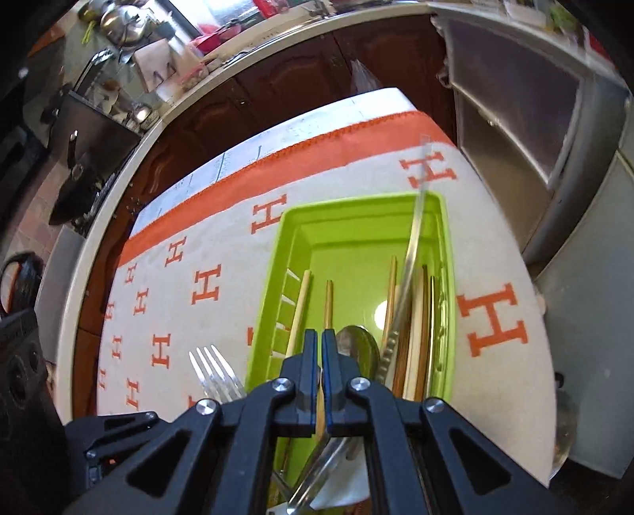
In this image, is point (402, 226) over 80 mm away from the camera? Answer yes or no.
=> Yes.
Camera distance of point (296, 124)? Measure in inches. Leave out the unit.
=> 13.5
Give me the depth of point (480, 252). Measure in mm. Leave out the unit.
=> 153
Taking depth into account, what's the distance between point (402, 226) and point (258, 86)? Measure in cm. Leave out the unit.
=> 83.3
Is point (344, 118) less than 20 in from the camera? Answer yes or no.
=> Yes.
